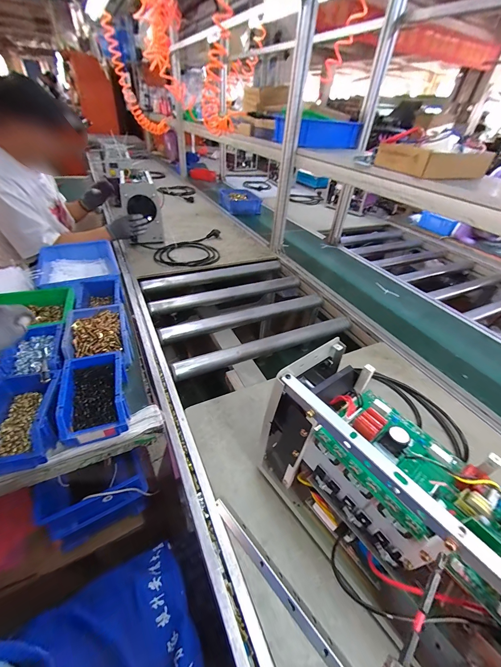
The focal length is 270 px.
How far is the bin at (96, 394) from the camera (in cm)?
50.8
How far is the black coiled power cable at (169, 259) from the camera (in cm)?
123.8
